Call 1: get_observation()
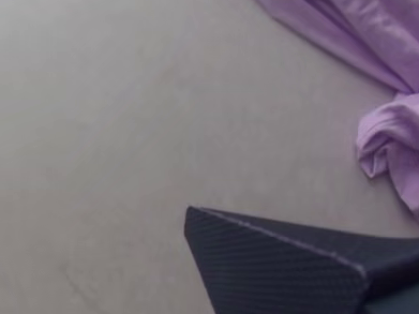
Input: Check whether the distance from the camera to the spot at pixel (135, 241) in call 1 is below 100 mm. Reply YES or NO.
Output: NO.
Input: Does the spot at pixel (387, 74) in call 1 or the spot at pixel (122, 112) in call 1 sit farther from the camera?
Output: The spot at pixel (387, 74) in call 1.
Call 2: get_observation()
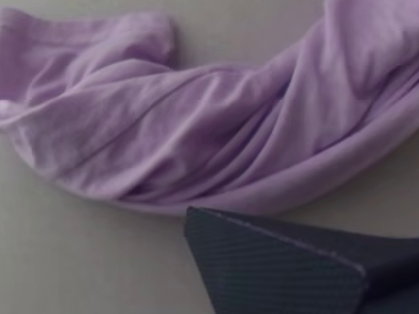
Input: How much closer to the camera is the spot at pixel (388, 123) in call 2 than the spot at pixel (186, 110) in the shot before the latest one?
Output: 48 mm.
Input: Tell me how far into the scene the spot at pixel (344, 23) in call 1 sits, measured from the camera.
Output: 269 mm.
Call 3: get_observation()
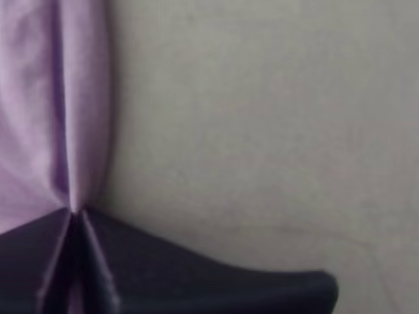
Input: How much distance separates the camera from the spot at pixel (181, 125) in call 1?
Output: 233 mm.
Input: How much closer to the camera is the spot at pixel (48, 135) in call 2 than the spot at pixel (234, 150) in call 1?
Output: 66 mm.
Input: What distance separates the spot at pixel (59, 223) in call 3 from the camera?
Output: 85 mm.
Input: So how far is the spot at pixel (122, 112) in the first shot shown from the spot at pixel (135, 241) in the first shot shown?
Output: 80 mm.
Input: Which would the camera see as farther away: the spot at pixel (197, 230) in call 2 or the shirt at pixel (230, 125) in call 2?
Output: The shirt at pixel (230, 125) in call 2.
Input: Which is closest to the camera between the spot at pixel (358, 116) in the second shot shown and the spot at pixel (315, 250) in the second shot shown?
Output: The spot at pixel (315, 250) in the second shot shown.
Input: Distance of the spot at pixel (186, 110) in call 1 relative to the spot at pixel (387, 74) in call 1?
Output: 180 mm.
